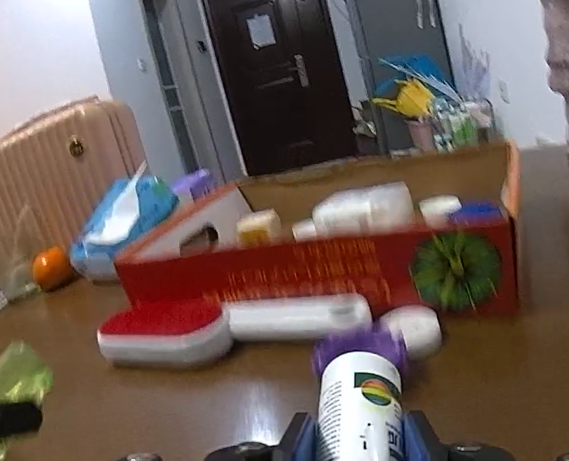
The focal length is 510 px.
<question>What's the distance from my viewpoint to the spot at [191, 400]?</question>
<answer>about 31.6 cm</answer>
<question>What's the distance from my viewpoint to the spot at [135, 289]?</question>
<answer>about 42.5 cm</answer>
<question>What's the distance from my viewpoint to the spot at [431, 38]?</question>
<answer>about 294.0 cm</answer>
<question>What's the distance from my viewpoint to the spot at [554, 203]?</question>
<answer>about 47.6 cm</answer>
